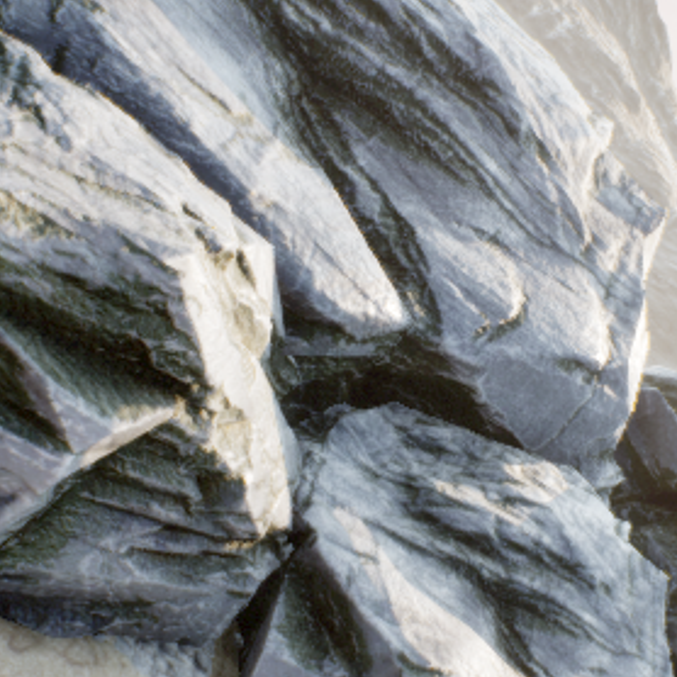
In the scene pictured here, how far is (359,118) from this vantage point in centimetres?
1425

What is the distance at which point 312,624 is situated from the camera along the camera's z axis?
903cm

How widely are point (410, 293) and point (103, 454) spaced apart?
237 inches

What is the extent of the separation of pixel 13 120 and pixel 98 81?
9.40 feet

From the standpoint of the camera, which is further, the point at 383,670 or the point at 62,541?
the point at 383,670

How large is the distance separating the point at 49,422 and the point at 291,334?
4466 mm

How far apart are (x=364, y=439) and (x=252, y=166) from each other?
416 centimetres

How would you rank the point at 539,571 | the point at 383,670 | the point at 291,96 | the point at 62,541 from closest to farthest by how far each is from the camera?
1. the point at 62,541
2. the point at 383,670
3. the point at 539,571
4. the point at 291,96

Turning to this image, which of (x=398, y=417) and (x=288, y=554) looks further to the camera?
(x=398, y=417)

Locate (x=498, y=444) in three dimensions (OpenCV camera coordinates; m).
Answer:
(2.76, 1.81, 12.93)

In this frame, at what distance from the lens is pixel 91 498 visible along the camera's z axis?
25.1 feet

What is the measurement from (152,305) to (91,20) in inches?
202

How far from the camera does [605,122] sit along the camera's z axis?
18957mm

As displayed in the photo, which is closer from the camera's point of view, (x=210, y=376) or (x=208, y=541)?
(x=210, y=376)

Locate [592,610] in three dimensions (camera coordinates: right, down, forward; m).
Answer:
(3.80, 4.05, 11.01)

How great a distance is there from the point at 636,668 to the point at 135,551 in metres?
7.41

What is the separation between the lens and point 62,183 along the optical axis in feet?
22.9

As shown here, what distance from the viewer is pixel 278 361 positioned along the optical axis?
10.6 metres

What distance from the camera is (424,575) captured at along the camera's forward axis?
32.8ft

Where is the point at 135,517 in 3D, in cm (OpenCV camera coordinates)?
(-191, 176, 798)

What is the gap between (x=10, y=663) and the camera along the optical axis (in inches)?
299

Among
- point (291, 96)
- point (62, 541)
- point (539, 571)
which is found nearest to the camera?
point (62, 541)

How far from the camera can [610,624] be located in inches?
434
